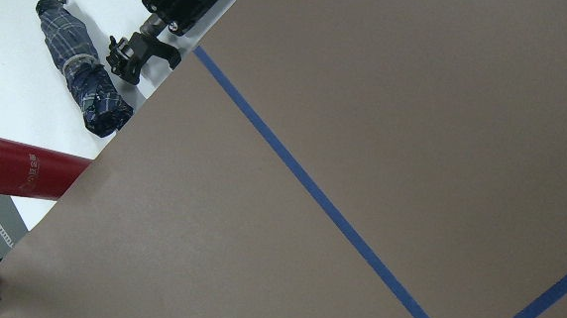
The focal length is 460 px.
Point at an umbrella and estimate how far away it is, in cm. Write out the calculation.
Pixel: (106, 112)
Edge pixels: (60, 71), (96, 52)
Apparent span = √((96 - 60)² + (71 - 52)²) = 41 px
True span ≈ 5.4 cm
Depth = focal length · true span / apparent span = 460 · 5.4 / 41 = 60.6 cm
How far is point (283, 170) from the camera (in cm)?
43.8
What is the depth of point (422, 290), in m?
0.381
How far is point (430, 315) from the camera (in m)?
0.377
